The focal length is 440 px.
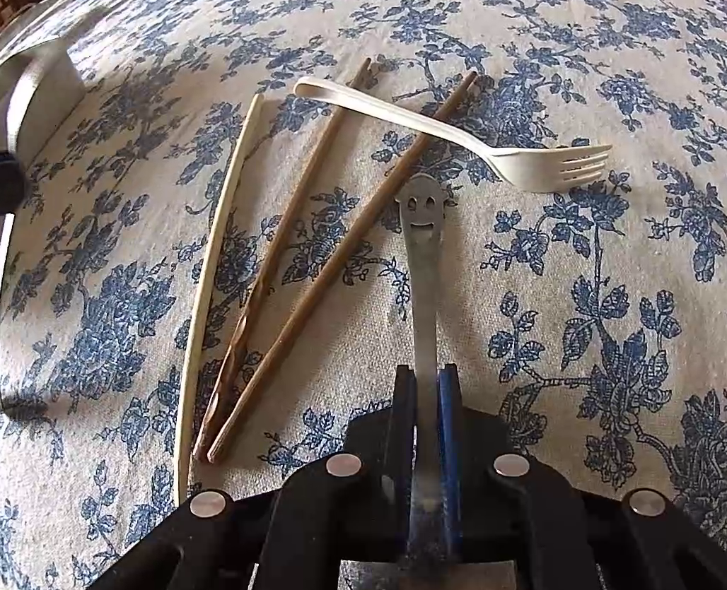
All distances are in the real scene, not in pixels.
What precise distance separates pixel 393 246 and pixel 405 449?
8.5 centimetres

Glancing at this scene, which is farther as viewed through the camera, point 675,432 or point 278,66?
point 278,66

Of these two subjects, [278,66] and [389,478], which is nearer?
[389,478]

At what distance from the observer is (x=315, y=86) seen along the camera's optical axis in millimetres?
194

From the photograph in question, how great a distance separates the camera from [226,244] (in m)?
0.17

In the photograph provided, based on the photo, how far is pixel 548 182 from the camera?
0.15 metres

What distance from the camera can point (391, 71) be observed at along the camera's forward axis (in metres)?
0.21

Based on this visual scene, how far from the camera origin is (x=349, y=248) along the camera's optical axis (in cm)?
15.7

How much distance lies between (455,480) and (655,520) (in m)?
0.04

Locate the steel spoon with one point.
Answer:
[426, 250]

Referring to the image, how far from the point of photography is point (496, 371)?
5.09 inches

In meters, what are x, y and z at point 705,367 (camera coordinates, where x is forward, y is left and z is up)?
(0.115, -0.116, -0.027)

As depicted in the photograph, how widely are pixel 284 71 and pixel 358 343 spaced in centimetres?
17.3

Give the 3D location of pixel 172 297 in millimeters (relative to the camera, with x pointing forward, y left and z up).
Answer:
(162, 76, -2)

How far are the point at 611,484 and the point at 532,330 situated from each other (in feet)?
0.18

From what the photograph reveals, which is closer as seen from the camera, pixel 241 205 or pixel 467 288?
pixel 467 288

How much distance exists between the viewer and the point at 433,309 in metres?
0.14

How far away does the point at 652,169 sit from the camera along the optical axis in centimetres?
15.7
